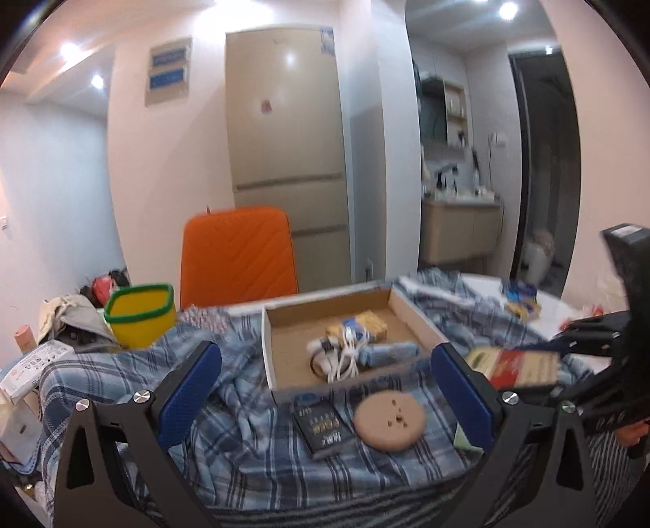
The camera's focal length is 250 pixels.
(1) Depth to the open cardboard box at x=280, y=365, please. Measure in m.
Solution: 0.34
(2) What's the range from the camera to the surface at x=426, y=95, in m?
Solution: 1.47
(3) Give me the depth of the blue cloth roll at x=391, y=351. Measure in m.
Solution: 0.31
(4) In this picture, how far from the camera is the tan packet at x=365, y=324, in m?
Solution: 0.39
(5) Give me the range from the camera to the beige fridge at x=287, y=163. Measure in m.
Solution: 1.01
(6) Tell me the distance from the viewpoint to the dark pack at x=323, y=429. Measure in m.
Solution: 0.22
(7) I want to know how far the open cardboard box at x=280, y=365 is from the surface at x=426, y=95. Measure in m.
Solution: 2.08
